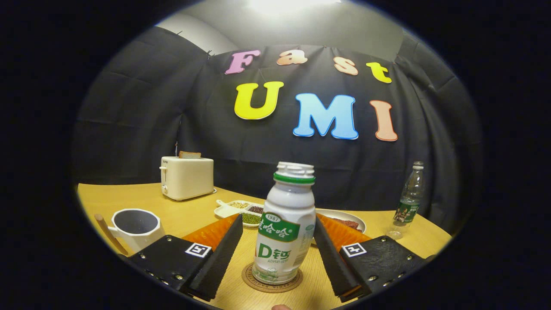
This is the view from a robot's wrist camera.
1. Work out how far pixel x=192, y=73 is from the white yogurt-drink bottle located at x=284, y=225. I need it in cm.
About 135 centimetres
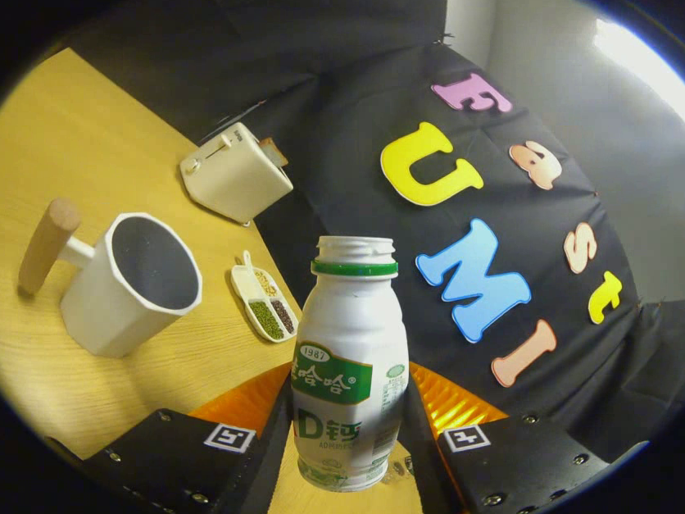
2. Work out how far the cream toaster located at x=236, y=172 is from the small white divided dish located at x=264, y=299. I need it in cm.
About 25 centimetres
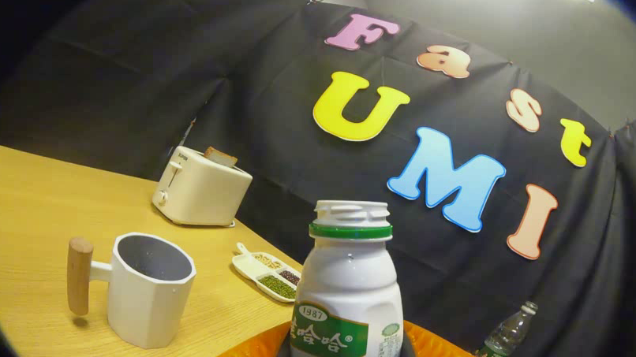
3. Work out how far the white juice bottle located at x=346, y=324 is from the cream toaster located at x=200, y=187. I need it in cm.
About 49 centimetres
